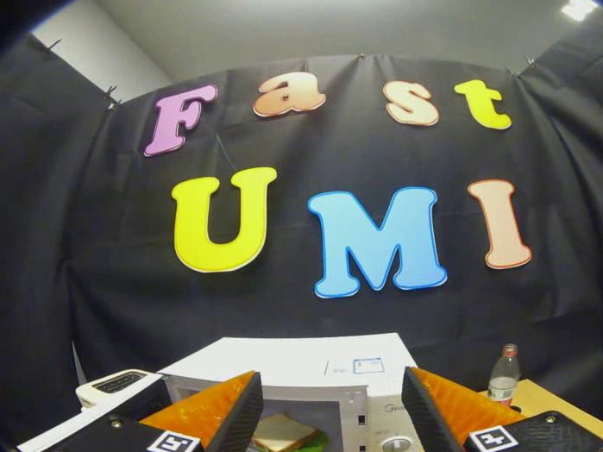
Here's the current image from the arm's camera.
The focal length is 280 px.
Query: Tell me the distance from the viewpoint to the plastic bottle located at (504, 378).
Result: Maybe 34.6 centimeters.
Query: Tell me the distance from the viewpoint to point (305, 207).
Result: The camera is 72.7 centimeters from point (305, 207).
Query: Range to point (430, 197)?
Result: I'd say 69.6 centimeters.
